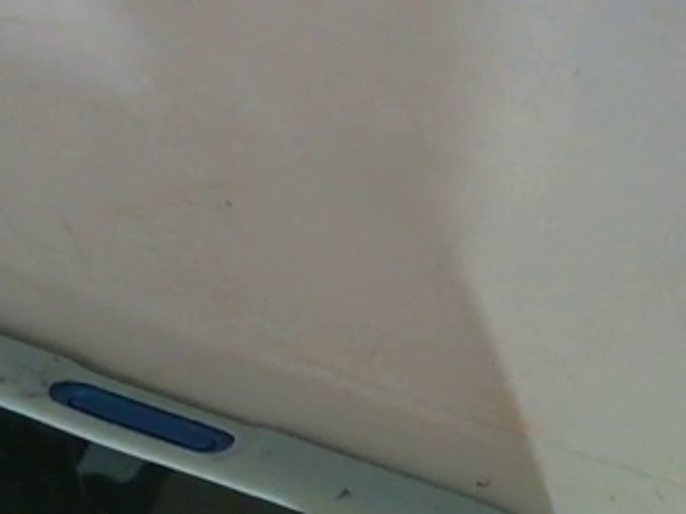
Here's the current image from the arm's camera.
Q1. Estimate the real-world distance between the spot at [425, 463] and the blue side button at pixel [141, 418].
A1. Approximately 1.2 inches.

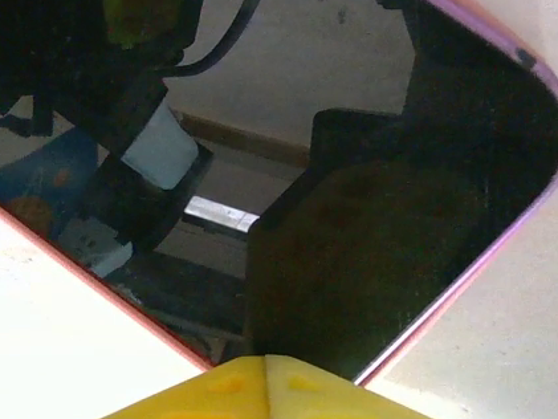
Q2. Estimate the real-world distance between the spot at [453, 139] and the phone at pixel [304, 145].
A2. Approximately 0.9 inches.

